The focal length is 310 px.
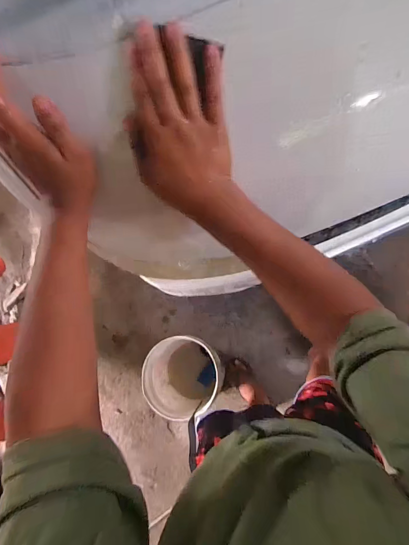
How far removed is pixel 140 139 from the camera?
0.996 feet

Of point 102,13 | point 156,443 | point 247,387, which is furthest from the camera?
point 156,443

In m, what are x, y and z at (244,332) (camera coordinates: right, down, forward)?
(0.185, 0.275, 1.413)

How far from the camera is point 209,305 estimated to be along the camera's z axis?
1456 mm

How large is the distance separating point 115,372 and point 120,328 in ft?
0.699

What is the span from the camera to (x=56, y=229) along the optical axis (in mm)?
322

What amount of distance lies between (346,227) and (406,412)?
0.460 meters

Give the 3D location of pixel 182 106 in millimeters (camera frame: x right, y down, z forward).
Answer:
(-21, -157, 289)

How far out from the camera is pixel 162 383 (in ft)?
4.193

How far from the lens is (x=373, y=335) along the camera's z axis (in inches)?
12.30

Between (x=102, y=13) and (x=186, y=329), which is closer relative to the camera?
(x=102, y=13)

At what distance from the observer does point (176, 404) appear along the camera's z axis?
1.248 metres

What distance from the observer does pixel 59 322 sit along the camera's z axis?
311mm

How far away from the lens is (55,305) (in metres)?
0.313

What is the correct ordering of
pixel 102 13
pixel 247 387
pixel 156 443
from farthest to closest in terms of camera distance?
pixel 156 443, pixel 247 387, pixel 102 13

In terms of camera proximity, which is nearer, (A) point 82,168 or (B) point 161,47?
(B) point 161,47

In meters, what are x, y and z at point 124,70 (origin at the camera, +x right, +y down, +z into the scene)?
(-0.073, -0.183, 0.278)

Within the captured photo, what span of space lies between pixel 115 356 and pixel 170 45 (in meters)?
1.443

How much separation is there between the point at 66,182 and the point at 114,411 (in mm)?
1410

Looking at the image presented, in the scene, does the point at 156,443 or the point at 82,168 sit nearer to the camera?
the point at 82,168

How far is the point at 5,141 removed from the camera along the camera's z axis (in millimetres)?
277

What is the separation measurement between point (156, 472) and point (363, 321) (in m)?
1.426

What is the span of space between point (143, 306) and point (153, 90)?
130.7 centimetres
